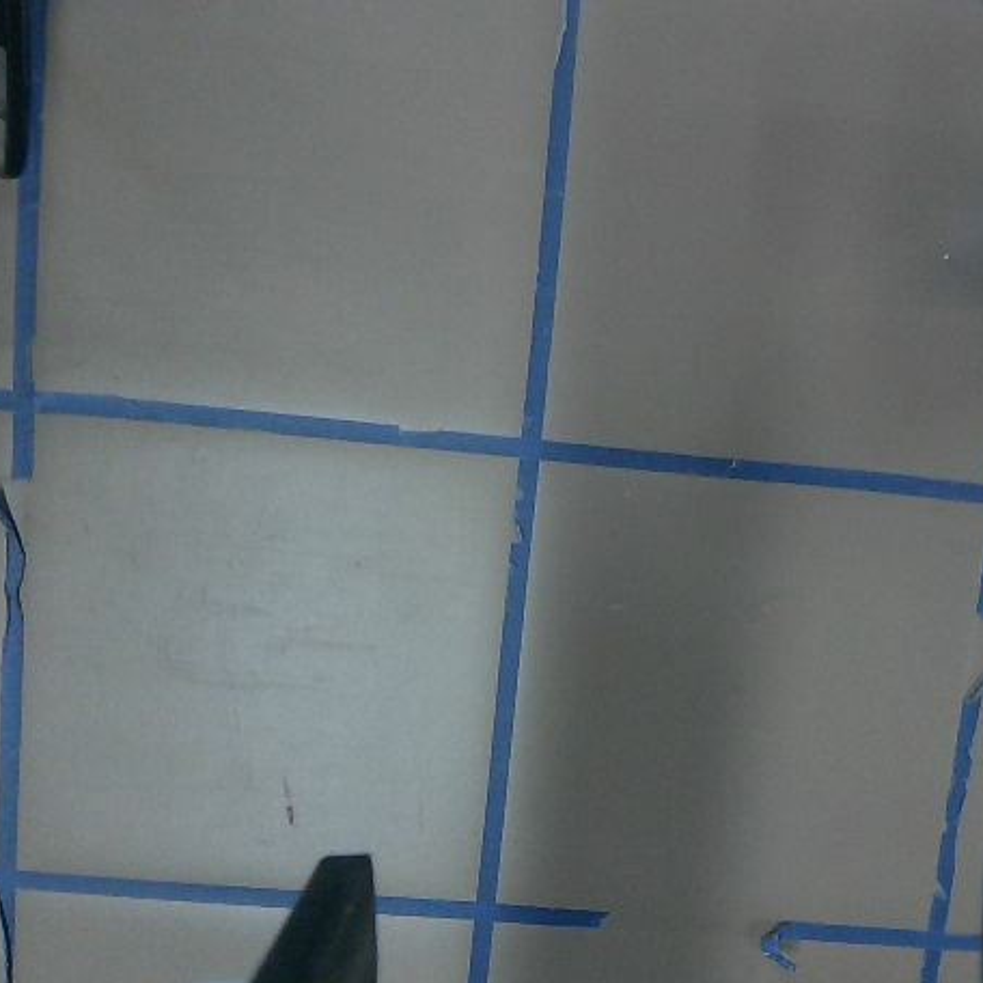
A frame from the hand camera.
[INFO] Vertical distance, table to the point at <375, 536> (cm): 0.0
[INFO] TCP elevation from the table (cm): 34.1
